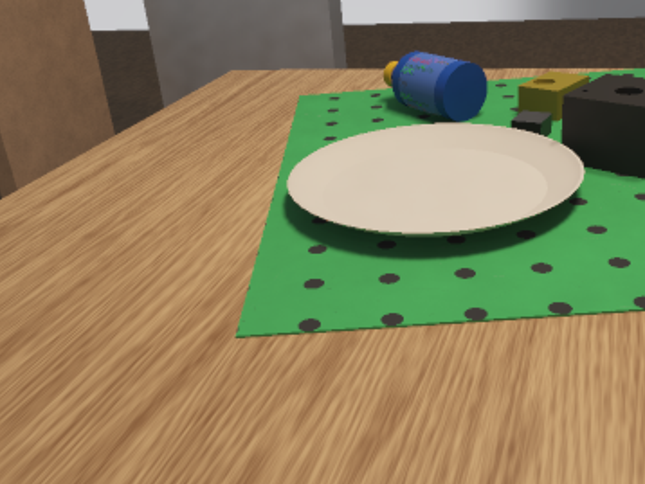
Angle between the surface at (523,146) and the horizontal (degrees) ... 30
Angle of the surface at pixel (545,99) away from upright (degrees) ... 1
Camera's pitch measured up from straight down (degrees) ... 64
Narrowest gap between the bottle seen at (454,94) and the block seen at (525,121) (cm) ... 6.5
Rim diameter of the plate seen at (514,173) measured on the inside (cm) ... 24.0
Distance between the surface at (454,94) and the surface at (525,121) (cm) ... 9.3
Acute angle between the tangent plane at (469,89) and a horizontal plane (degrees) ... 90
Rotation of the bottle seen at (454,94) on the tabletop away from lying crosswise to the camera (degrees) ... 58
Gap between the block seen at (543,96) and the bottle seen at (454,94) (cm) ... 3.3
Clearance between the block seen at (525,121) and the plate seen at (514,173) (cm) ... 1.9
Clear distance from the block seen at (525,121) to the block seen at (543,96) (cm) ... 3.5
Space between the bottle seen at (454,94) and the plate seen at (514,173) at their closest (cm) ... 4.8
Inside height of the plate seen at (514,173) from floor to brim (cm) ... 1.6
